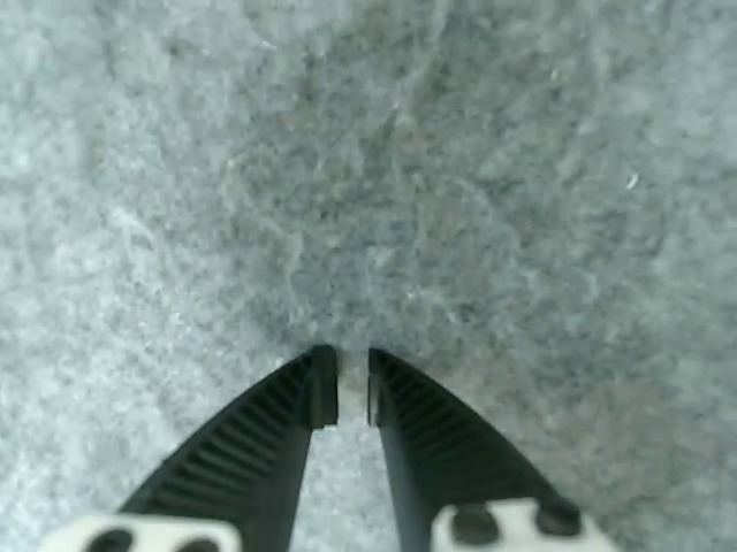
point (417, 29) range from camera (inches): 3.8
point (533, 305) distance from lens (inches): 4.5
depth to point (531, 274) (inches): 4.4
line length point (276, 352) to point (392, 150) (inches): 2.1
